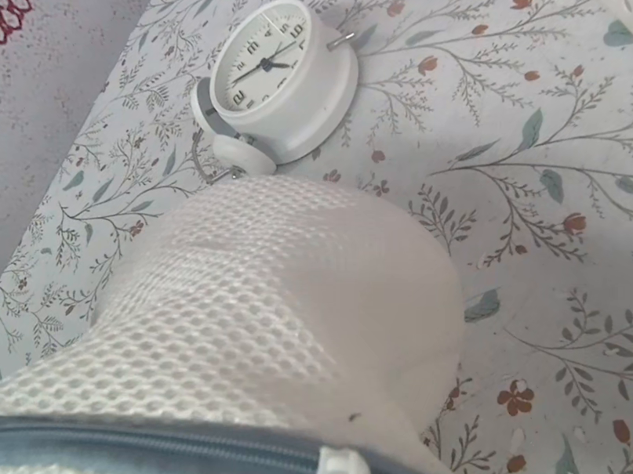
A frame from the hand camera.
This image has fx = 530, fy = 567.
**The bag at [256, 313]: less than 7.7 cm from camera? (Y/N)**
N.

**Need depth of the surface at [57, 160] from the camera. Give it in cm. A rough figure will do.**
73 cm.

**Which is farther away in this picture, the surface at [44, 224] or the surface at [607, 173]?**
The surface at [44, 224].

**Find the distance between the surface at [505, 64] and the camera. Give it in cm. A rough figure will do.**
35 cm.

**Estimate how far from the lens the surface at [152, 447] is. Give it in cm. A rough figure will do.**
10 cm.

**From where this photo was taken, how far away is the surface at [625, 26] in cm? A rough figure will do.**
30 cm.

